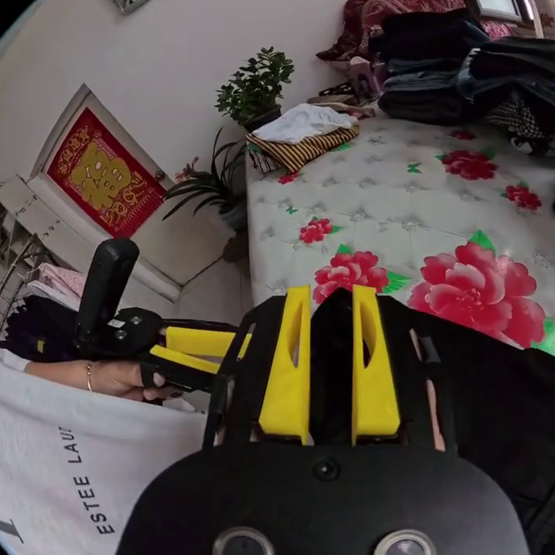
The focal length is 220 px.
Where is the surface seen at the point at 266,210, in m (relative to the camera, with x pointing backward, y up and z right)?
(-0.669, 0.202, -0.036)

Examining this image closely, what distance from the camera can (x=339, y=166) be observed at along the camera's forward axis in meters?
0.631

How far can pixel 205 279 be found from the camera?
2370 millimetres

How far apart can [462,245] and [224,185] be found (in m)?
1.523

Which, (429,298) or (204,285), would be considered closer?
(429,298)

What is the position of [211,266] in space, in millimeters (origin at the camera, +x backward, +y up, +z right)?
(-2437, 122, -717)

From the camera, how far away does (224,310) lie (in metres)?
1.915

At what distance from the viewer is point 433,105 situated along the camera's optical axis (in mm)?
508

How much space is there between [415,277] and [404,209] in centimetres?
17.4

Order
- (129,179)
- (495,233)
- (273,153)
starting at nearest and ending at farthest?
(495,233)
(273,153)
(129,179)

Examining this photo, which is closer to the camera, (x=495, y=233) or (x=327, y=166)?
(x=495, y=233)

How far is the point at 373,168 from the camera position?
0.543m

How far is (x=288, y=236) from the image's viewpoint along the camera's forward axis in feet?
1.753

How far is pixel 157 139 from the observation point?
1290 mm

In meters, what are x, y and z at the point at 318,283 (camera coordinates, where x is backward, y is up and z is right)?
(-0.403, -0.010, 0.075)

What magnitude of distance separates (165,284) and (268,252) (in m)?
2.128

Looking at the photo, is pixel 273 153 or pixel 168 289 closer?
pixel 273 153

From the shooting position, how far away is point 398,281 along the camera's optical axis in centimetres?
32.4

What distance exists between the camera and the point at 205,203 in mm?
1598

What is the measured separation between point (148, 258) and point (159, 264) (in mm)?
135

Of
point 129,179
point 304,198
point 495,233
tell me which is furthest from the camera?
point 129,179

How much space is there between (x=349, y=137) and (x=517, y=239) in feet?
2.186

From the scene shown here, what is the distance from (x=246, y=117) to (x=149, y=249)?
1.623 meters
